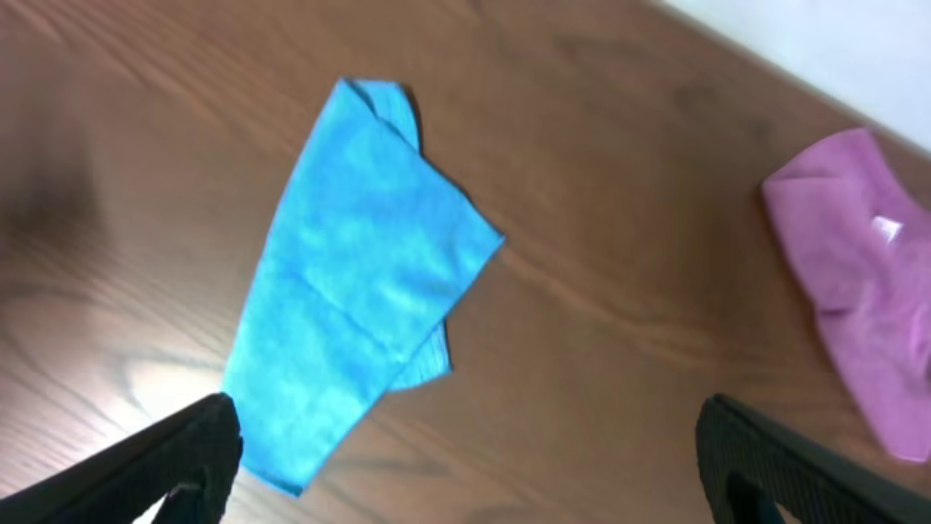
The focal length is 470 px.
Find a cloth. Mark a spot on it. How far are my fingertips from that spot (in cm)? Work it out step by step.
Where the fingertips would meet: at (460, 433), depth ≈ 9.5 cm
Cloth: at (383, 242), depth ≈ 42.9 cm
Ahead = object depth - fingertip depth = 42.9 - 9.5 = 33.4 cm
Right of the fingertips ≈ -7.0 cm
Down from the fingertips ≈ -5.1 cm
Straight-line distance = sqrt(ahead^2 + right^2 + down^2) = sqrt(33.4^2 + (-7.0)^2 + (-5.1)^2) = 34.5 cm
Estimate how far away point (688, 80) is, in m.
0.500
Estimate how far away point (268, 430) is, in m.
0.398
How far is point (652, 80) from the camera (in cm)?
49.4
